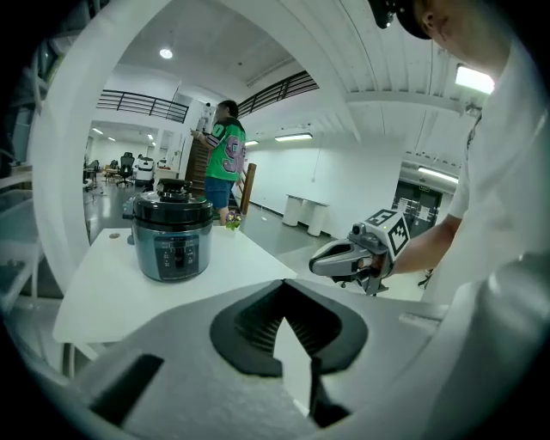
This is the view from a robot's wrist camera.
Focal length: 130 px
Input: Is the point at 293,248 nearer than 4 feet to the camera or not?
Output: no
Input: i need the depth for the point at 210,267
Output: Somewhere near 1.5 feet.
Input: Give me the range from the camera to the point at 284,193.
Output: Somewhere near 12.9 feet.
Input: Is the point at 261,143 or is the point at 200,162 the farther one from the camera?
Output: the point at 261,143
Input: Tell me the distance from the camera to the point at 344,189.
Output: Maybe 9.2 feet.
